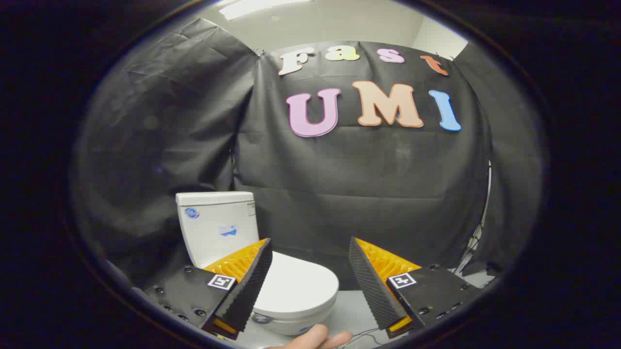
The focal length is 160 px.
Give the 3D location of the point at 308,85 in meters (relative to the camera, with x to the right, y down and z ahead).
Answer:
(-0.034, -0.598, 0.717)

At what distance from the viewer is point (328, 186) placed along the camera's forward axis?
2.308 ft

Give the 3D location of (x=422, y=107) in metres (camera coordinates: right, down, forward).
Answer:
(0.518, -0.403, 0.555)

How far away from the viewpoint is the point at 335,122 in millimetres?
684

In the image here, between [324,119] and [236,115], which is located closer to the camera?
[324,119]

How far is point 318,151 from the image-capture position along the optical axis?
0.72m

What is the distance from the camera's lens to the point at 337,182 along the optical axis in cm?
69.0

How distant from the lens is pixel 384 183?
0.63 meters

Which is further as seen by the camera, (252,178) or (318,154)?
(252,178)

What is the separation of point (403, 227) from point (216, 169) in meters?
0.97

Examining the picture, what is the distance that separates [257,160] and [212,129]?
328mm

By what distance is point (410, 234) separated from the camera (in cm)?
58.6

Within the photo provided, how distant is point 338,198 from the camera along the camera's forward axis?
689 millimetres

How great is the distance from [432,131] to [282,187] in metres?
0.80

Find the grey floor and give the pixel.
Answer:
(351, 310)

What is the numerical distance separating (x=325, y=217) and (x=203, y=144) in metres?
0.74

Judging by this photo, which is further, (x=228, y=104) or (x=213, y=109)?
(x=228, y=104)

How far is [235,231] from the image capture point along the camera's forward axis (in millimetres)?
532
